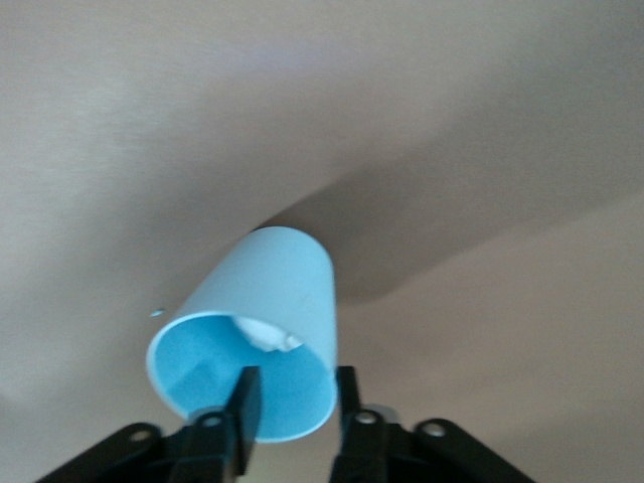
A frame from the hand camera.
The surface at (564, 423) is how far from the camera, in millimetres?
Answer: 296 mm
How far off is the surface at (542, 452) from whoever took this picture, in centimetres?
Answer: 31.5 cm
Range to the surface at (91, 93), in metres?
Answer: 0.179 m
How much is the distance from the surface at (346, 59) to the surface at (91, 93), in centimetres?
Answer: 11.9 cm
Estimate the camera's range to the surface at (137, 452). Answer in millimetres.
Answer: 101 mm
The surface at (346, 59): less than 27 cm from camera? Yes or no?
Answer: Yes
